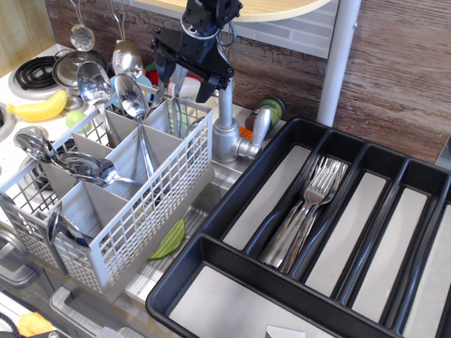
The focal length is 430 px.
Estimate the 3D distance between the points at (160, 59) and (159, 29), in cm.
3.3
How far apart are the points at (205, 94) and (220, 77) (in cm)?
2.9
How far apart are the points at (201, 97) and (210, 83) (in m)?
0.035
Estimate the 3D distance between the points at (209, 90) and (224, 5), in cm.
11.8
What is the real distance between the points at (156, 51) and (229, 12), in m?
0.118
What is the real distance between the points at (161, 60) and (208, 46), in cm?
6.3
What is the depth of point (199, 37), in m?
0.429
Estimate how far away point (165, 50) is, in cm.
48.7
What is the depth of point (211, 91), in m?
0.496
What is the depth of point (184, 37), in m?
0.448
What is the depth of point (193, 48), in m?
0.456
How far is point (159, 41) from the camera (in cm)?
49.0
